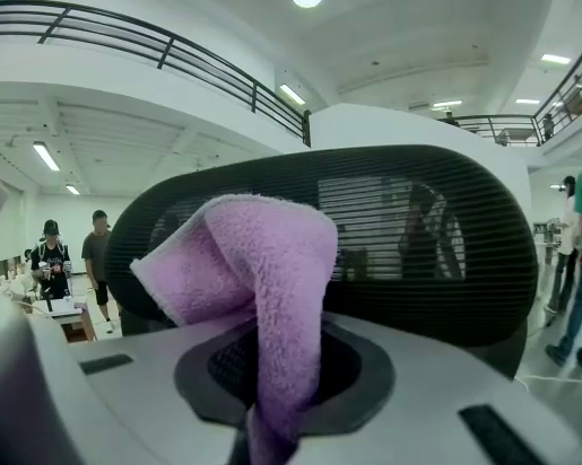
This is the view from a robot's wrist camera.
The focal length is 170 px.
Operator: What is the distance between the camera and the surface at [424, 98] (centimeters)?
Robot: 388.3
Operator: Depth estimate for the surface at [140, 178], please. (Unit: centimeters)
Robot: 313.6
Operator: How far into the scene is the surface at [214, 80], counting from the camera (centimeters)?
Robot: 162.1
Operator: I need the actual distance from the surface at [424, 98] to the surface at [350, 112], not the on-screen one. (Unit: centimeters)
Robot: 437.1
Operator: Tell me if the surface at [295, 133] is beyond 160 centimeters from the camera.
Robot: yes
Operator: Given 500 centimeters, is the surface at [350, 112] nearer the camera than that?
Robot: yes
